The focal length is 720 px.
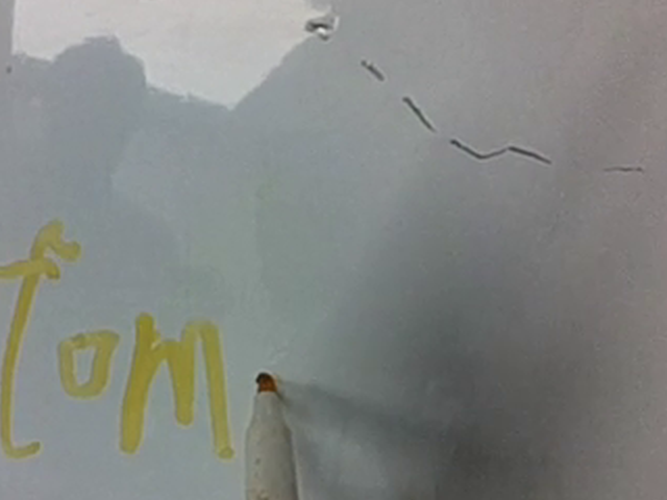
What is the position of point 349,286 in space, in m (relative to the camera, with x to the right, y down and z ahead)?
(0.003, 0.006, 0.124)

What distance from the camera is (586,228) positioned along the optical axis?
0.383 feet

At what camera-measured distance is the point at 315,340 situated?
0.421ft

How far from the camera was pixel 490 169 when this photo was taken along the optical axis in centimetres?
11.5

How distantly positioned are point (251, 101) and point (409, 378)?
5.7cm

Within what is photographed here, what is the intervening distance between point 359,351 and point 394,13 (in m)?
0.06

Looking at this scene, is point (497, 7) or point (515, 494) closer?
point (497, 7)

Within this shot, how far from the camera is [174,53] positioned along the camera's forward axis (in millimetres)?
111

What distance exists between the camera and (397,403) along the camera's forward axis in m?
0.13

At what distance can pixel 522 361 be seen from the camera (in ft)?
0.42

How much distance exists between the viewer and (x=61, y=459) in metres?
0.14

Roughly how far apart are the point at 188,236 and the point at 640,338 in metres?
0.08

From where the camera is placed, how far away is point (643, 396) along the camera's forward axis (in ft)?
0.42

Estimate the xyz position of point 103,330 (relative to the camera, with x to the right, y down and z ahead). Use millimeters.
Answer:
(-44, 15, 131)

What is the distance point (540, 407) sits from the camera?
0.13 m

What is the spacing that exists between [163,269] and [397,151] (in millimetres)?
46

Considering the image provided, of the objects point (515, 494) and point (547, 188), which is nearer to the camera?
point (547, 188)

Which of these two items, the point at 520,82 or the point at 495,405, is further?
the point at 495,405

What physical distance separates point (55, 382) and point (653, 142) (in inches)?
4.75

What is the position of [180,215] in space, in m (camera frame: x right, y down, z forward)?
(-0.026, -0.006, 0.121)
